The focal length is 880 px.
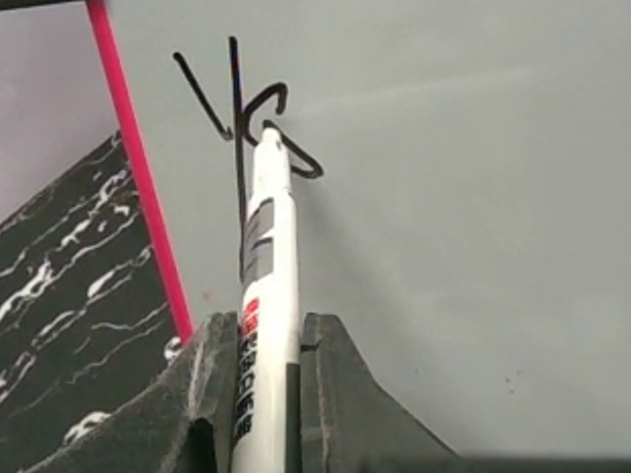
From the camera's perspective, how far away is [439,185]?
19.3 centimetres

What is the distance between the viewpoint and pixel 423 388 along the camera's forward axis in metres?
0.224

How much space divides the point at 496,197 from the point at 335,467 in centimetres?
11.6

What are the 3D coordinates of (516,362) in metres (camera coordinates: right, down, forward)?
(0.047, 0.029, 0.205)

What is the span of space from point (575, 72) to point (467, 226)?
0.043 metres

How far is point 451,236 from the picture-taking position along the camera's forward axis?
19.8 cm

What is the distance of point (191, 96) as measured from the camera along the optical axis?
0.215 meters

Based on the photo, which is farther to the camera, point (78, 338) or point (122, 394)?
point (78, 338)

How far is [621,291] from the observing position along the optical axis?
18.3 centimetres

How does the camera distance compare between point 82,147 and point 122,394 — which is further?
point 82,147

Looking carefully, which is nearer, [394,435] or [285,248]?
[394,435]

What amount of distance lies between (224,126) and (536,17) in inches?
3.24

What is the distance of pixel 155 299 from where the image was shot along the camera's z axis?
0.608 meters

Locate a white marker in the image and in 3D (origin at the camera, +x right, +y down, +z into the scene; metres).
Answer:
(262,404), at (-0.007, 0.023, 0.119)

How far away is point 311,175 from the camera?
0.683 ft

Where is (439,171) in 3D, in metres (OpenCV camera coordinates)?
(0.027, -0.014, 0.191)

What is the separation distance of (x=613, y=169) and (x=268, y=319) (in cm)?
7.7

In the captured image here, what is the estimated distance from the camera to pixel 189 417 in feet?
0.313
